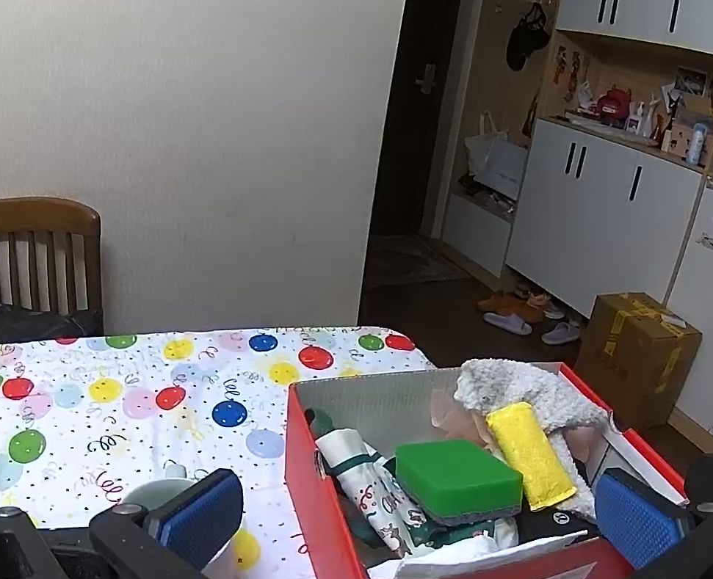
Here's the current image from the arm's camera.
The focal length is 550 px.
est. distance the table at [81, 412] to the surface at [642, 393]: 1.80 m
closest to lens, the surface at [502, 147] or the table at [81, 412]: The table at [81, 412]
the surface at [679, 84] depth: 2.11 m
